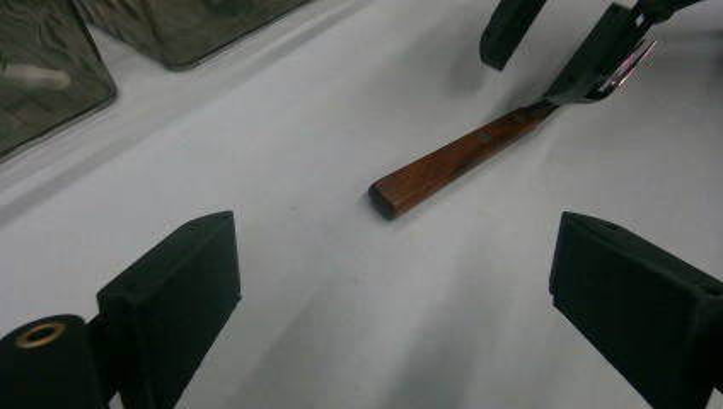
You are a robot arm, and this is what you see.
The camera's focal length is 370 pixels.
[request] Would a ruler show the handle @ [408, 184] as wider than 3 cm?
[a] Yes [b] No
[reply] [b] No
[request] Distance of the handle @ [408, 184] from the lens?
[a] 15 cm [b] 23 cm
[reply] [a] 15 cm
